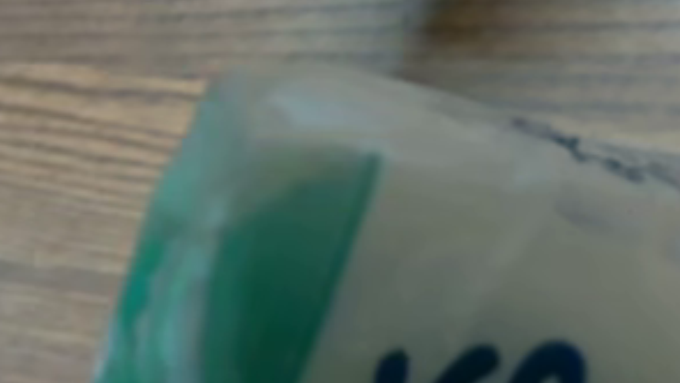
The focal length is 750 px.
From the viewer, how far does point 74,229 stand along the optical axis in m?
0.27

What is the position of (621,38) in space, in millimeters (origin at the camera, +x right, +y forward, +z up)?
(76, 196, 41)

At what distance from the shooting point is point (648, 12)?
0.19 meters

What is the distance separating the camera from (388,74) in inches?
8.53

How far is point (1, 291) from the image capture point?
287 mm

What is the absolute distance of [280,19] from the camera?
0.723 feet

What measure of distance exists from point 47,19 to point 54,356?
0.13 metres

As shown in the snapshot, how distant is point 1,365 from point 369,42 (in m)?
0.20

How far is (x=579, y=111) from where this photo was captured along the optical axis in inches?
8.11

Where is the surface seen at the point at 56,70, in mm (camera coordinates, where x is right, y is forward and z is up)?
(-90, 246, 39)

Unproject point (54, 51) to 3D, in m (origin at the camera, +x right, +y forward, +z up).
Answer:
(-0.090, 0.244, 0.044)

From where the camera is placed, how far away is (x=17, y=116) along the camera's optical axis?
0.26m

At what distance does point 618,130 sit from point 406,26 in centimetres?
6.7

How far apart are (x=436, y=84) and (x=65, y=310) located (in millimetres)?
162

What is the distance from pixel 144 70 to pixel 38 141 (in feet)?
0.16

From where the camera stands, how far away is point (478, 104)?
20.3 cm

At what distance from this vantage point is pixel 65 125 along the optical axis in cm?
25.3
